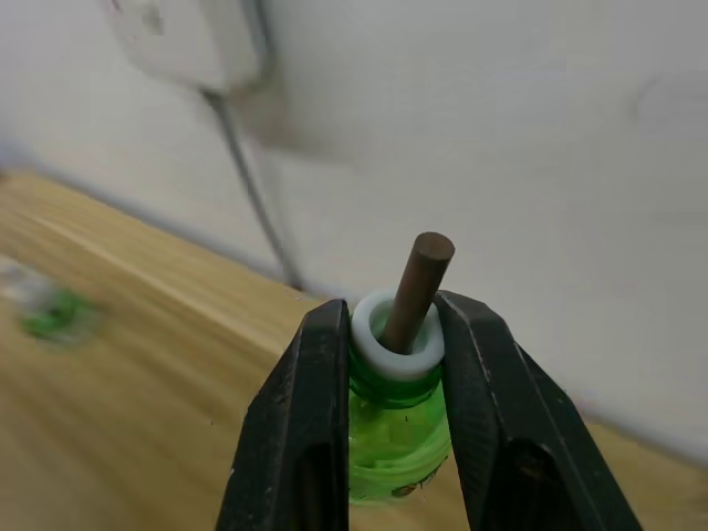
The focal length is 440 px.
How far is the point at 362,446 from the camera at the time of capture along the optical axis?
9.0 centimetres

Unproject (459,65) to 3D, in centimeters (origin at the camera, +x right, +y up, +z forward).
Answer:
(4.3, 8.0, 17.3)

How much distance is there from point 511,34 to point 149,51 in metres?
0.174

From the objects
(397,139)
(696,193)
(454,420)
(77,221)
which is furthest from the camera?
(77,221)

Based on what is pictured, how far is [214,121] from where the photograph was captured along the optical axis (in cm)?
28.3

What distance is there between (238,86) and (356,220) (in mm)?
106

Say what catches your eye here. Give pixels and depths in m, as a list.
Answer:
- green liquid bottle (398, 435): 0.091 m

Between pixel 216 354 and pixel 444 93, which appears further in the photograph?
pixel 216 354

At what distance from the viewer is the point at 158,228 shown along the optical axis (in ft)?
1.529

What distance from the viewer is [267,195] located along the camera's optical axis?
12.20 inches

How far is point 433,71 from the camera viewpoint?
181 millimetres

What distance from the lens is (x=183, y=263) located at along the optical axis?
1.296ft

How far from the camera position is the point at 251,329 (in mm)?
331

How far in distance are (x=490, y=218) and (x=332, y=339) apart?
0.161 metres

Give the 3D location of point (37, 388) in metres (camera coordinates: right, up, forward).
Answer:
(-0.232, -0.091, 0.314)

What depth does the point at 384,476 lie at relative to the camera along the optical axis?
0.304 feet

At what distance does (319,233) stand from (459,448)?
241 millimetres

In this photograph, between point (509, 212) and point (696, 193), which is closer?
point (696, 193)
